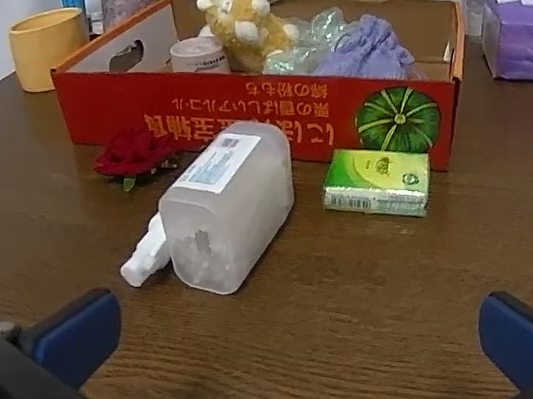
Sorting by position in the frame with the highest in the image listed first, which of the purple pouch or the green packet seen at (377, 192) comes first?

the purple pouch

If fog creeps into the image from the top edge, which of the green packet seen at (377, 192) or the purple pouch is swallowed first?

the purple pouch

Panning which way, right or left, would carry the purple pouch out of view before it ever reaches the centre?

left

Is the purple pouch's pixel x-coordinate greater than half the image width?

yes

